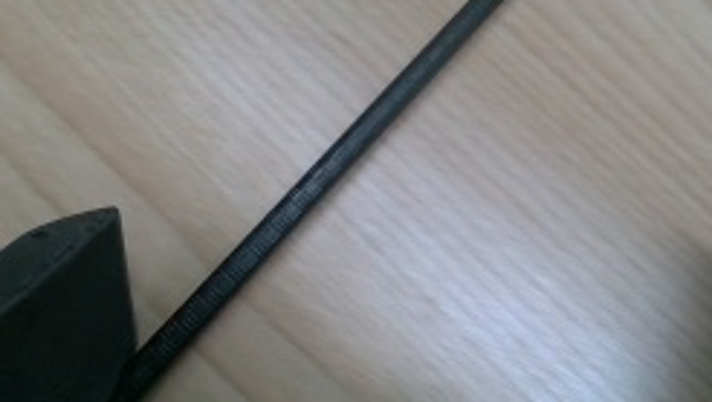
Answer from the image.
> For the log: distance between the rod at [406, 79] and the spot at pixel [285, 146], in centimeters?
2.4
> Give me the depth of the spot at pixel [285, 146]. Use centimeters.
10.7
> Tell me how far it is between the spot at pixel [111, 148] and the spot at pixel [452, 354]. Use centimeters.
6.6
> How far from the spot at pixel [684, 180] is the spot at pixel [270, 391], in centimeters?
7.5
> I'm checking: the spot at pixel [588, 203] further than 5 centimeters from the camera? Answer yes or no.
Yes.
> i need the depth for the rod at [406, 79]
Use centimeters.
10.9
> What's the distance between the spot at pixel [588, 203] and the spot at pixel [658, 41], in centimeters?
3.6
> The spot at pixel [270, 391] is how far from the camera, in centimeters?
9.3
